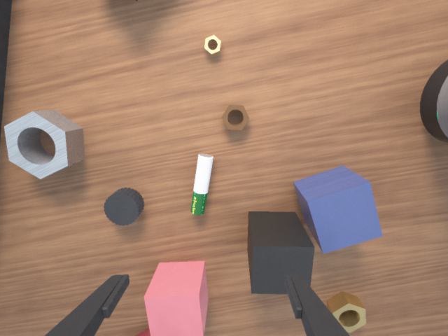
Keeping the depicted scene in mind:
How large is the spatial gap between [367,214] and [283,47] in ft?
0.383

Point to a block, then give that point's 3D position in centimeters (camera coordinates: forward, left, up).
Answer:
(277, 250), at (15.0, -3.1, -4.9)

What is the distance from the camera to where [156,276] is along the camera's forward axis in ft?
0.637

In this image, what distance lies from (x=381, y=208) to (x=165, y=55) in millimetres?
190

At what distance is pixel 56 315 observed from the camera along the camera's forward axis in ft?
0.748

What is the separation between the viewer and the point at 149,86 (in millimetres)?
173

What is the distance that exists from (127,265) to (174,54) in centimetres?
16.8

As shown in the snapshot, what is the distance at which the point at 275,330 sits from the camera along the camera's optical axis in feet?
0.738

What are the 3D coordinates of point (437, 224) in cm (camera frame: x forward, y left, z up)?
(19.3, -16.4, -4.4)

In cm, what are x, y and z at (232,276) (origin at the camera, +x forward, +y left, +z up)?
(21.2, -0.7, -9.0)

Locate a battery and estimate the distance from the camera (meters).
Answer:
(201, 183), 0.180 meters

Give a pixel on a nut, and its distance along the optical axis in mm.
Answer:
(238,125), 170 mm

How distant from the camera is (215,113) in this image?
0.177m

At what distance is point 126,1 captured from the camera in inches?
6.31

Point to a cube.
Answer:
(338, 208)

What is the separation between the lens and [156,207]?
0.646ft

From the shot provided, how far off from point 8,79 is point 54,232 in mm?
117

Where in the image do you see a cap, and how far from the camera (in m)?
(124, 206), 0.184 m

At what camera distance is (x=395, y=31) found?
15.9cm
